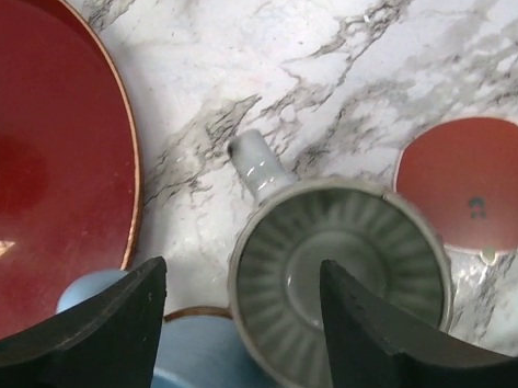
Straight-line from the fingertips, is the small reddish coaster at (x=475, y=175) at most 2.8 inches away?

No.

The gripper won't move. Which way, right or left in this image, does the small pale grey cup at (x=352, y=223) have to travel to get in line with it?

Left.

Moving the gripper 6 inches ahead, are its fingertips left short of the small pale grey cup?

No.

